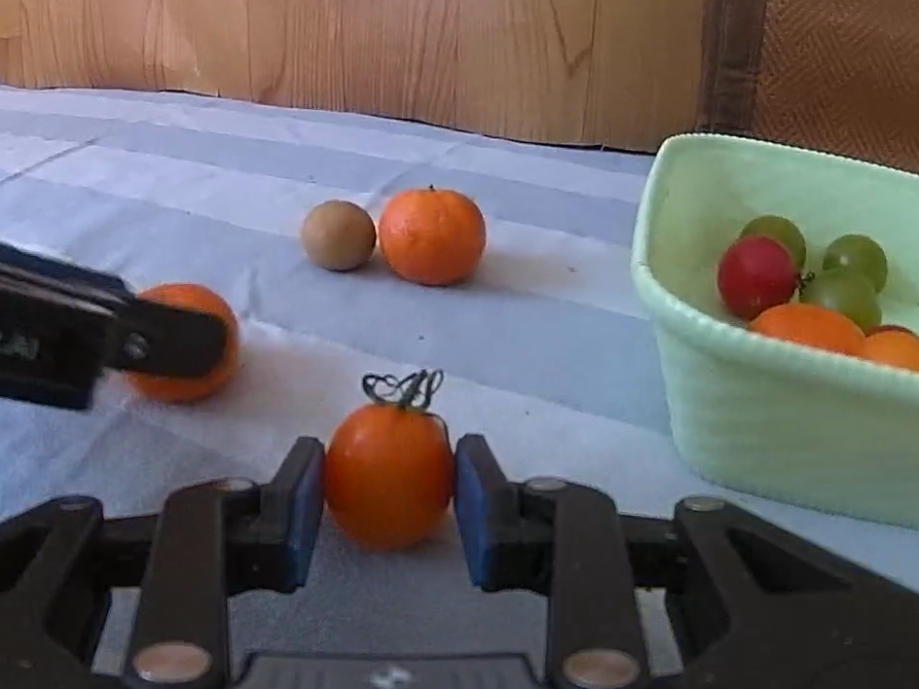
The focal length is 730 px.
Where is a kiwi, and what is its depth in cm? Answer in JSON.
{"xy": [340, 235], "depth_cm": 27.0}
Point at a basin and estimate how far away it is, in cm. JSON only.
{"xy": [890, 448], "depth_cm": 14.0}
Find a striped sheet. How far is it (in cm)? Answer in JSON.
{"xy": [33, 185], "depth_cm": 36.9}
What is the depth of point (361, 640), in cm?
13.9
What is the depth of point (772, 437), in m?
0.156
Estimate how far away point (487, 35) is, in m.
0.449
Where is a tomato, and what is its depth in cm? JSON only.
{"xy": [388, 474], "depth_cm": 12.8}
